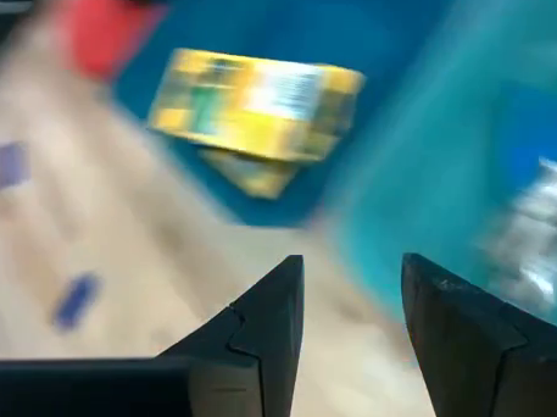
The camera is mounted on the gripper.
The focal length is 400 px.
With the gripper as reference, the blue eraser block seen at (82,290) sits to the left.
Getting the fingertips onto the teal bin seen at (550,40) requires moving 13.1 cm to the right, 6.8 cm up and 17.2 cm forward.
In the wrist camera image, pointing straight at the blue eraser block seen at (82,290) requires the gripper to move down.
